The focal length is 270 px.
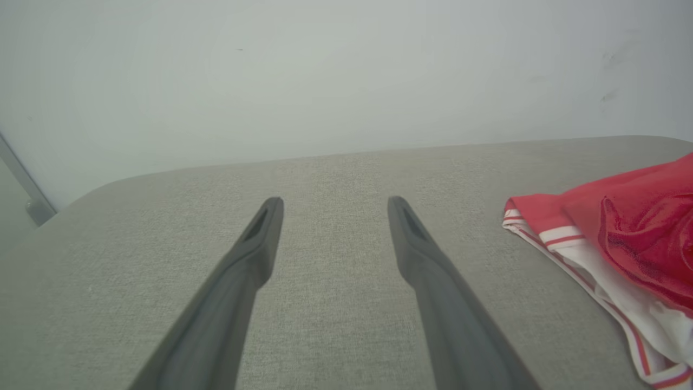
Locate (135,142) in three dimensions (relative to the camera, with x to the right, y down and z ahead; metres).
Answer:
(-0.502, -0.102, 0.617)

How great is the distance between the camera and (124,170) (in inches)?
25.72

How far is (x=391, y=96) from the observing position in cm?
60.0

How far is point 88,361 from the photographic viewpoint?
0.18m

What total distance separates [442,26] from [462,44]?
0.195 ft

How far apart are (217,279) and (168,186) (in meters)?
0.40

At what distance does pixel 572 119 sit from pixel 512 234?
62.5 centimetres

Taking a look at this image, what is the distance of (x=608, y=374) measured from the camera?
156mm

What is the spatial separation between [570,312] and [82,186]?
993 mm

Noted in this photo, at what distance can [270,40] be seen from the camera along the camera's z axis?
52.5 centimetres

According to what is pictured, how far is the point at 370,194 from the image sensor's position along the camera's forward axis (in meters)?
0.33

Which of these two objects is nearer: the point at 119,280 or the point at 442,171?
the point at 119,280

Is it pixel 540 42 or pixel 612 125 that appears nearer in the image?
pixel 540 42

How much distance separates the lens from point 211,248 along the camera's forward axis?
0.27m

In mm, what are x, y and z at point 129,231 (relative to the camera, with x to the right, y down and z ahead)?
(-256, 54, 305)

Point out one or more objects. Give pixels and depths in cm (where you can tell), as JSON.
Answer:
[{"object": "garment", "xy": [639, 227]}, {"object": "plain pale wall", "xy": [325, 81], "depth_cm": 57.3}]

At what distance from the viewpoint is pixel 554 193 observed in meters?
0.31

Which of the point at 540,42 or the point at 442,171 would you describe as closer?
the point at 442,171
